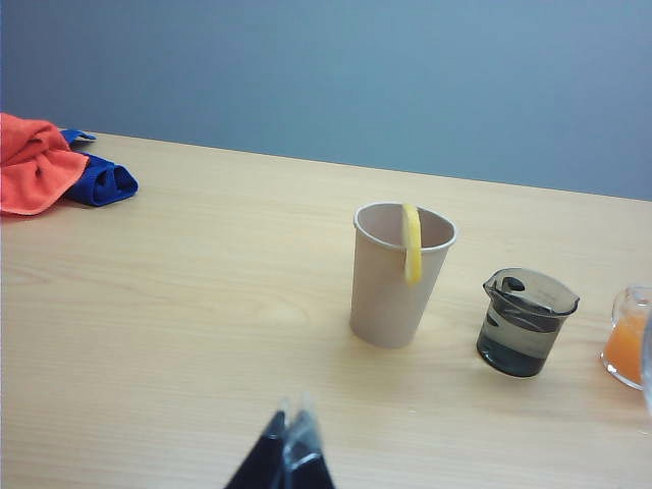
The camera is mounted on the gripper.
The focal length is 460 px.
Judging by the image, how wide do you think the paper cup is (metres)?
about 0.058 metres

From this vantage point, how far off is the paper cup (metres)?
about 0.305 metres

